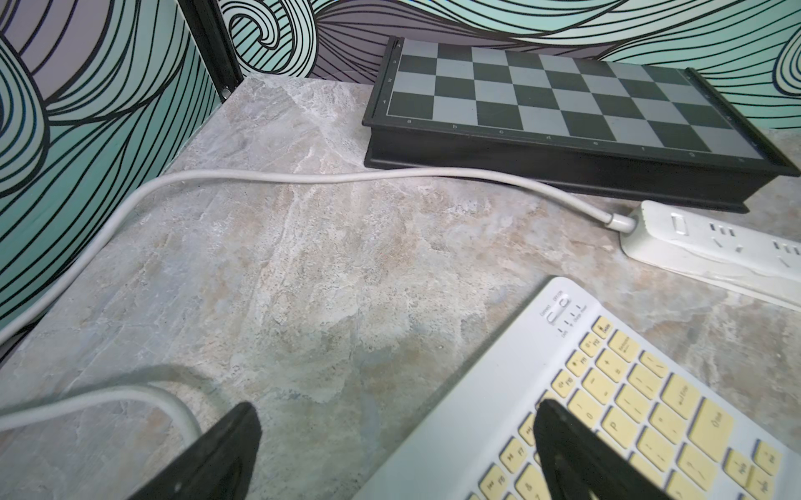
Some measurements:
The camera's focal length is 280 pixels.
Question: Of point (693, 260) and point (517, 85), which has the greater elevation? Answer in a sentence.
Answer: Point (517, 85) is higher.

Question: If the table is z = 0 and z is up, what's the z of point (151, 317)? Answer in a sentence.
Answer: Its height is 0.0 cm.

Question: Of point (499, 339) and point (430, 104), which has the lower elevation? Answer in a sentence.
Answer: It's point (499, 339).

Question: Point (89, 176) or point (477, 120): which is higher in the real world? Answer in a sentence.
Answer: Point (477, 120) is higher.

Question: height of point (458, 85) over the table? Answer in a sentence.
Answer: Its height is 4.2 cm.

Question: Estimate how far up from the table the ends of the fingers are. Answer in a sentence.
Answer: I'd estimate 7.3 cm.

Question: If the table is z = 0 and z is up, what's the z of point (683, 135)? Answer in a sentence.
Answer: Its height is 4.0 cm.

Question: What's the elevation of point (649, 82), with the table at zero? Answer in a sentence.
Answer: It's 4.1 cm up.

